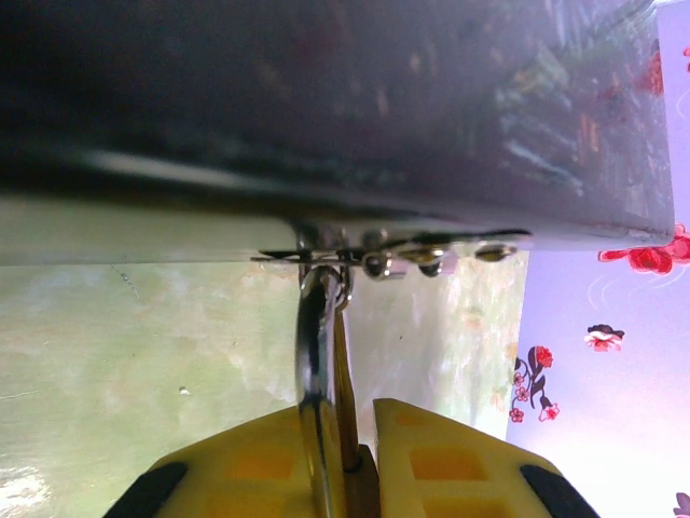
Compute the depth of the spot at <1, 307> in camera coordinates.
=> Roughly 10.7 centimeters.
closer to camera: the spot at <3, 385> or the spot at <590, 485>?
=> Pretty sure it's the spot at <3, 385>.
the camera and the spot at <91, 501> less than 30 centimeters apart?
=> Yes.
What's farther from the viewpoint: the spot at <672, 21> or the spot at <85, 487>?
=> The spot at <672, 21> sits farther back.
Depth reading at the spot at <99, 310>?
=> Around 12.7 centimeters.
